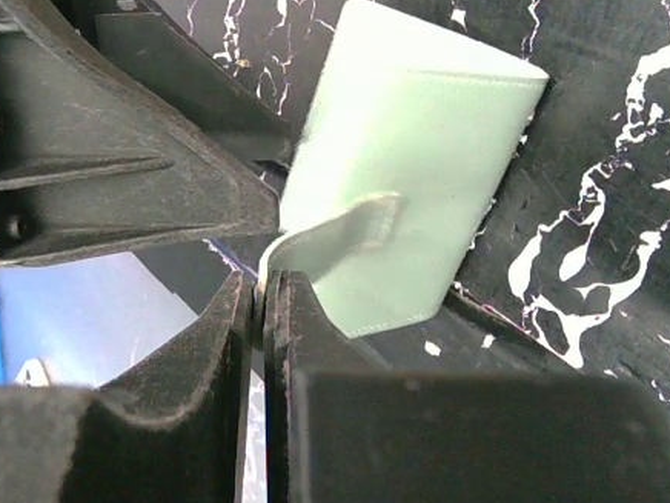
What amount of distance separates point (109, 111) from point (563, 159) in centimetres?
15.1

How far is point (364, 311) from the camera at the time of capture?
22.3cm

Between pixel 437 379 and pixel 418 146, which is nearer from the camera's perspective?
pixel 437 379

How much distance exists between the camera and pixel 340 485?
36 millimetres

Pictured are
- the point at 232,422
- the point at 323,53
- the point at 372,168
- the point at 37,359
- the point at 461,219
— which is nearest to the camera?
the point at 232,422

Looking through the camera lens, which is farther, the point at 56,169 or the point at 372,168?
the point at 372,168

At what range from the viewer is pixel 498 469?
0.105ft

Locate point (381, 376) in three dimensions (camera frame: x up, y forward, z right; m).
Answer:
(-0.007, 0.035, 0.003)

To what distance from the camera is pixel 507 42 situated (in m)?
0.217

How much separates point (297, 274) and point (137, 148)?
2.32 inches

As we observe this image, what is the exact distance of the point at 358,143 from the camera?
17.1cm

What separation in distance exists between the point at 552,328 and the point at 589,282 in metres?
0.024

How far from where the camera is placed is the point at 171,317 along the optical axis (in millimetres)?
419

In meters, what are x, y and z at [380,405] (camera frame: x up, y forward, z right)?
(-0.008, 0.034, 0.002)

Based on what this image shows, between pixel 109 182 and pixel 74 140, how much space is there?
14 millimetres

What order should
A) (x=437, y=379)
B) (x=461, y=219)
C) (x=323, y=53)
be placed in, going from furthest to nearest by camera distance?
(x=323, y=53)
(x=461, y=219)
(x=437, y=379)

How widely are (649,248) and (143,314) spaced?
351 mm

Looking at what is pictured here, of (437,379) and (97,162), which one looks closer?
(437,379)

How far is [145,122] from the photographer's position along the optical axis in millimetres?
155

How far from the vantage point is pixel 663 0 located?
7.17 inches

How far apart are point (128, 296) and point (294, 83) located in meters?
0.248

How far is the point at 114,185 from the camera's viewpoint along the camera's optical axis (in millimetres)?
163

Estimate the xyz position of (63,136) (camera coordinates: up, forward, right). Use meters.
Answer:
(0.031, 0.155, -0.072)
